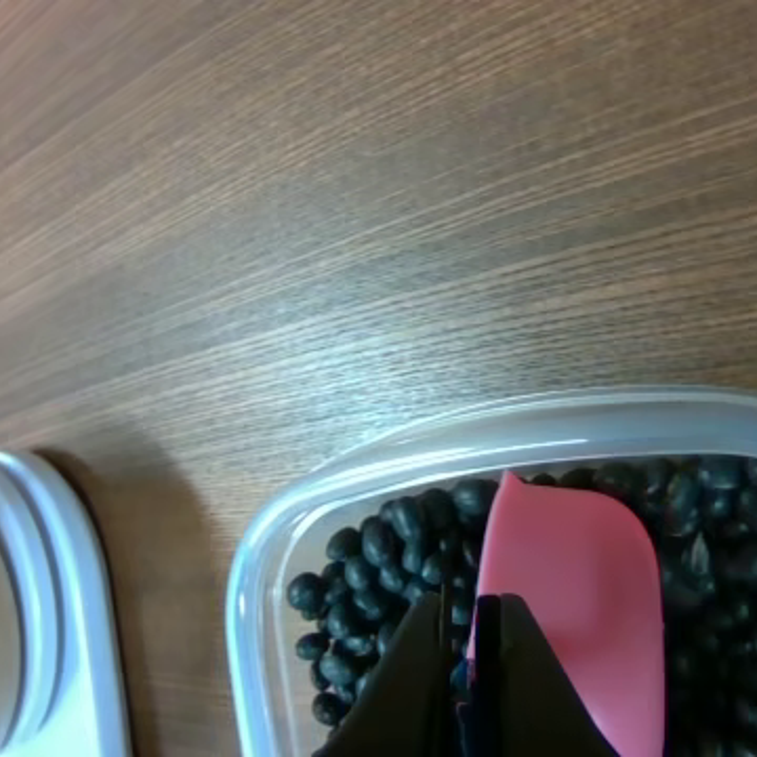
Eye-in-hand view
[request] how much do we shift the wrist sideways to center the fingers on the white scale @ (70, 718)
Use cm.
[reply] 18 centimetres left, roughly.
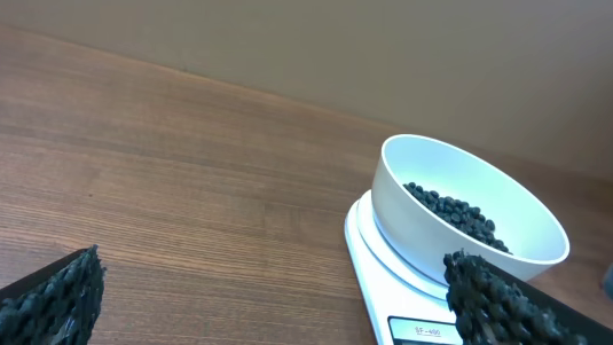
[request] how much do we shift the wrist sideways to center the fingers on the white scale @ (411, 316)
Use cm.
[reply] 10 centimetres right, roughly.
